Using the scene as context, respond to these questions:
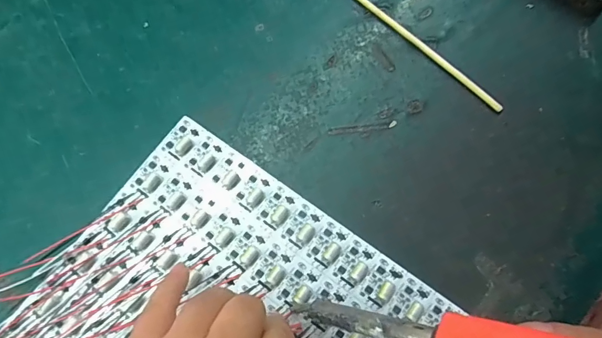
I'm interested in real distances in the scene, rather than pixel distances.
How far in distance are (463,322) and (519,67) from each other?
0.742ft

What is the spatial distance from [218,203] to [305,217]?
0.212ft

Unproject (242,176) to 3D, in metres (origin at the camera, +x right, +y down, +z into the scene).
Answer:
(-0.043, 0.006, 0.309)

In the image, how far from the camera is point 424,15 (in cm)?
34.1

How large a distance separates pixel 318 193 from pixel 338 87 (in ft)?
0.28

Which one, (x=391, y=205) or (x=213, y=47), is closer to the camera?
(x=391, y=205)

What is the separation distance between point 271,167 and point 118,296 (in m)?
0.14

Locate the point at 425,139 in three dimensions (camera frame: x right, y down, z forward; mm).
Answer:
(94, -22, 312)

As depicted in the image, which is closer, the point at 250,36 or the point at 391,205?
the point at 391,205

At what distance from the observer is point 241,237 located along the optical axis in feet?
0.97

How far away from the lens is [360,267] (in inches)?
11.06

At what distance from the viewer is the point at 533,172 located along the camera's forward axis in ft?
0.98

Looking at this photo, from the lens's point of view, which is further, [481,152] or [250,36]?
[250,36]

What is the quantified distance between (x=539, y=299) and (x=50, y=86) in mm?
397

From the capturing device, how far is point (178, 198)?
30.7 cm

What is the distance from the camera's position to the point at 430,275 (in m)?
0.28

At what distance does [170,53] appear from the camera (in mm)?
342

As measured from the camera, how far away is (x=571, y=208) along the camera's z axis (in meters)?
0.29

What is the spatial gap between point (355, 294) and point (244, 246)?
0.275 ft

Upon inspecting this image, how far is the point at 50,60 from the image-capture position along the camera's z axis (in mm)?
344

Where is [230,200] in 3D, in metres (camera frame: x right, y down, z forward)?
(-0.051, 0.023, 0.305)
